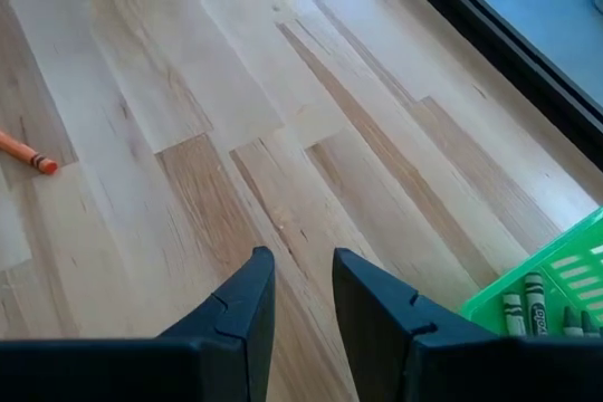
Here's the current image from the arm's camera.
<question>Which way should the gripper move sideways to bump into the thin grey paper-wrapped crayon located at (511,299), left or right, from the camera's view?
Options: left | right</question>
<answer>right</answer>
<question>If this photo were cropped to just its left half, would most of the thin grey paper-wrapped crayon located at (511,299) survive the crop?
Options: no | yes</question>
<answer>no</answer>
